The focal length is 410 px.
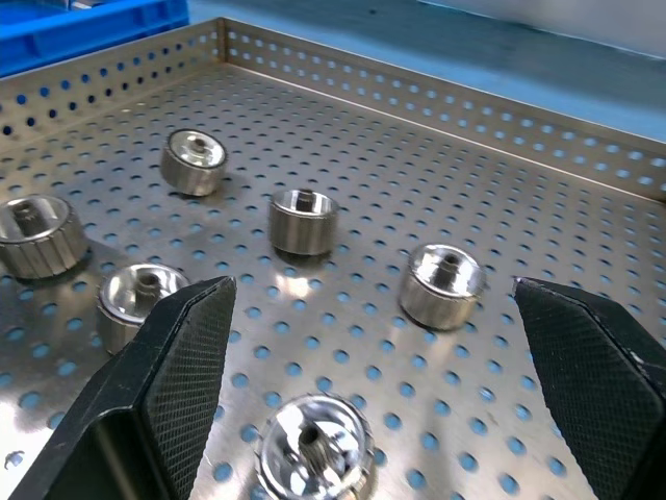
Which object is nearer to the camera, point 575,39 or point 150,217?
point 150,217

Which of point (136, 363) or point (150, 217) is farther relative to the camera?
point (150, 217)

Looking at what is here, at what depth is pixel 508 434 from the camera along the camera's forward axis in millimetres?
157

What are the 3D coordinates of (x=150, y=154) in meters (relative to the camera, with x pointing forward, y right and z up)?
(0.275, -0.118, 0.066)

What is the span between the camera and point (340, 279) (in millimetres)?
211

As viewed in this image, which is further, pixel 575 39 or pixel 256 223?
pixel 575 39

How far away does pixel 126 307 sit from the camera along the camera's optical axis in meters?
0.15

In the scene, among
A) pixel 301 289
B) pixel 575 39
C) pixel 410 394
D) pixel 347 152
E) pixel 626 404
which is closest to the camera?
pixel 626 404

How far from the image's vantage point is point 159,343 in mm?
67

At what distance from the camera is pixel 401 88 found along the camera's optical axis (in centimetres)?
33.8

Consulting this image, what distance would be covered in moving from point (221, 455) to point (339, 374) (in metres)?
0.06

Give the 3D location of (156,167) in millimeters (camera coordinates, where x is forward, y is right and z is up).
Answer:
(270, -112, 57)

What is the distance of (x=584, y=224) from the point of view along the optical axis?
0.26 meters

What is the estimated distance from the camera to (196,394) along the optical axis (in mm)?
75

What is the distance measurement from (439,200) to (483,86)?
21.2 cm

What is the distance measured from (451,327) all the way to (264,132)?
7.98 inches

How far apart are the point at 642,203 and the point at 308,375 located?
275 millimetres

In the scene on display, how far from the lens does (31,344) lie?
6.60 inches

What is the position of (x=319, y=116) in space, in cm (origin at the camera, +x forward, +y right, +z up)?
(33.8, -0.6, 11.3)

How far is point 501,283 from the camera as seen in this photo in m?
0.22

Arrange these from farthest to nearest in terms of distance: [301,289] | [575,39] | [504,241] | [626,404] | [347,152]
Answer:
[575,39], [347,152], [504,241], [301,289], [626,404]

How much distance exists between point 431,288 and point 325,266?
0.06 metres

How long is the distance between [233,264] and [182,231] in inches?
1.50
